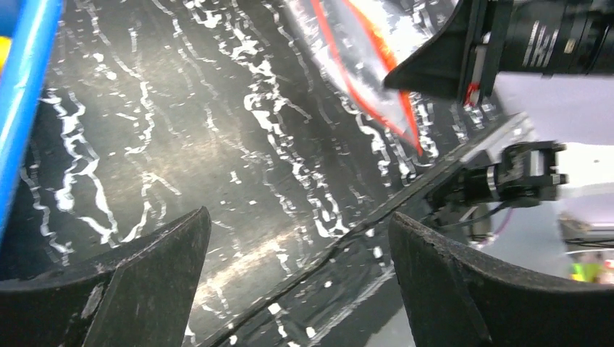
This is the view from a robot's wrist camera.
the blue bin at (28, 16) fingertip range (millimetres) ... 201
